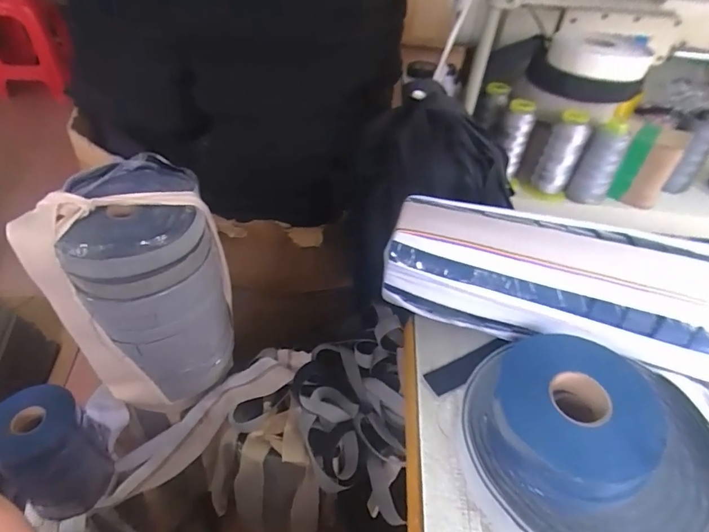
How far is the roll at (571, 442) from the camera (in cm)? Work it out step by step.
Edge pixels: (492, 420), (666, 420)
Physical size ~ 12.8 cm
Apparent size = 666 - 492 = 174 px
Focal length ~ 430 px
Depth = focal length * physical size / apparent size = 430 * 12.8 / 174 = 31.6 cm
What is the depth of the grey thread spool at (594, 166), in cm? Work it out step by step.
Edge pixels: (619, 120), (579, 203)
Physical size ~ 12.7 cm
Apparent size = sqrt((619 - 579)**2 + (203 - 120)**2) = 92 px
Depth = focal length * physical size / apparent size = 430 * 12.7 / 92 = 59.4 cm
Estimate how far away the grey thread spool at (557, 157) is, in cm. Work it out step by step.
Edge pixels: (581, 111), (542, 194)
Physical size ~ 12.9 cm
Apparent size = sqrt((581 - 542)**2 + (194 - 111)**2) = 92 px
Depth = focal length * physical size / apparent size = 430 * 12.9 / 92 = 60.3 cm
